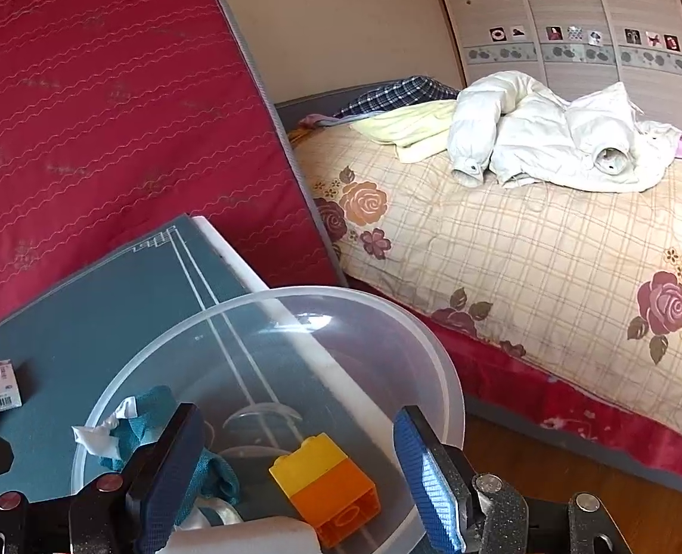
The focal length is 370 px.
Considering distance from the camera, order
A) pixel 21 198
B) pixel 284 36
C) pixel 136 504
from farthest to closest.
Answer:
1. pixel 284 36
2. pixel 21 198
3. pixel 136 504

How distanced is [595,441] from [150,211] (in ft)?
3.604

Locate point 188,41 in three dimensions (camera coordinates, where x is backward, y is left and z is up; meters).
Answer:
(-0.681, 0.329, 0.562)

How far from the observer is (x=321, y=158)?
1062mm

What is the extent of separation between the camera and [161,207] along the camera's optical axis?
2.227 ft

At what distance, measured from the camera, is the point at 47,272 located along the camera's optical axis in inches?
22.09

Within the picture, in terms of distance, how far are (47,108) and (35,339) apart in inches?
20.27

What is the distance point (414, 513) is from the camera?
0.116 m

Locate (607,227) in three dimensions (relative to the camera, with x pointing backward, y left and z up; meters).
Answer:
(-0.629, -0.570, 0.120)

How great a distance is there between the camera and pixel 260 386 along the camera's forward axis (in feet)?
0.779

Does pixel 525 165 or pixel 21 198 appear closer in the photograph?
pixel 21 198

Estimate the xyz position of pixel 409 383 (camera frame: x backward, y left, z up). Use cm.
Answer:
(-20.2, -4.0, -6.0)

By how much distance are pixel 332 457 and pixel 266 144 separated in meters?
0.766

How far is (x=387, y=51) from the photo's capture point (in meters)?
2.226

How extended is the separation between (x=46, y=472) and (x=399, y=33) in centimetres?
296.7

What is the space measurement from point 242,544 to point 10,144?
84.5 cm

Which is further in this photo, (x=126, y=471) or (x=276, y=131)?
(x=276, y=131)

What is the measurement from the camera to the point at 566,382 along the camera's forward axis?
66.1 cm

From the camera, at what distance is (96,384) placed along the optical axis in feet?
0.896

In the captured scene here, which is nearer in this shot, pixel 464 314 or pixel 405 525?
pixel 405 525

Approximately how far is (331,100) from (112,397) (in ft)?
5.862

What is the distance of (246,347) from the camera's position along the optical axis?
0.904 ft

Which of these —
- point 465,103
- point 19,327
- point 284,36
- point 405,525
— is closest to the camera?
point 405,525
